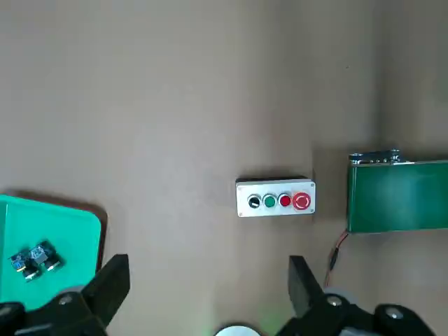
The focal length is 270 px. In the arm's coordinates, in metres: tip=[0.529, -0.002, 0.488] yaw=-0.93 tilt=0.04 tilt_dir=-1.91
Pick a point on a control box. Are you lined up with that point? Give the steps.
Control box: at (275, 197)
Going straight down, the gripper lands at: (220, 160)
Gap right in the image ≈ 0.118 m
Gap up in the image ≈ -0.074 m
Image right, in the arm's axes = (cos(yaw), sin(yaw)) = (cos(-0.93), sin(-0.93)) = (0.598, -0.802)
Image up, in the arm's axes = (-sin(yaw), cos(yaw)) = (0.802, 0.598)
Move = gap right · image right + gap up · image up = 0.118 · (0.598, -0.802) + (-0.074) · (0.802, 0.598) = (0.011, -0.139) m
New position = tip + move = (0.529, -0.002) + (0.011, -0.139) = (0.540, -0.141) m
Length of the move = √(0.011² + (-0.139)²) = 0.139 m
Lined up (within 0.02 m)? 0.139 ≥ 0.02, so no
